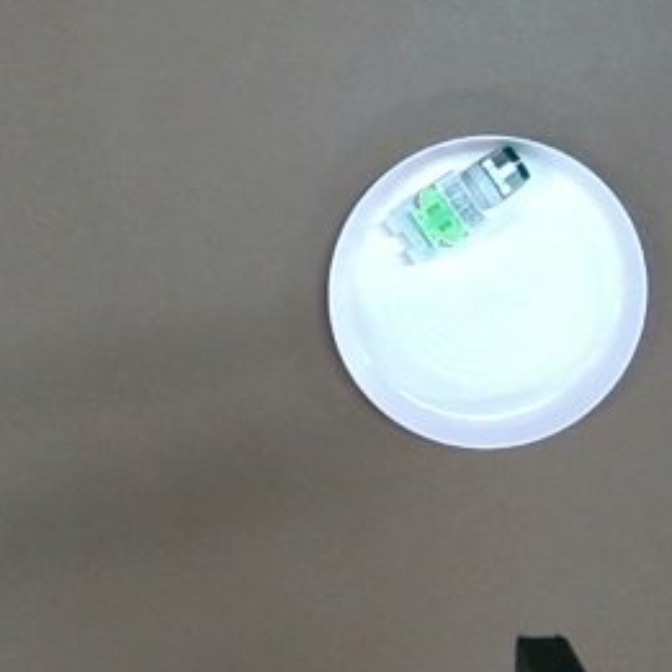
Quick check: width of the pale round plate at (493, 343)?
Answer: Roughly 18.6 centimetres.
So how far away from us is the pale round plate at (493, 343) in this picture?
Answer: Its depth is about 60.1 centimetres.
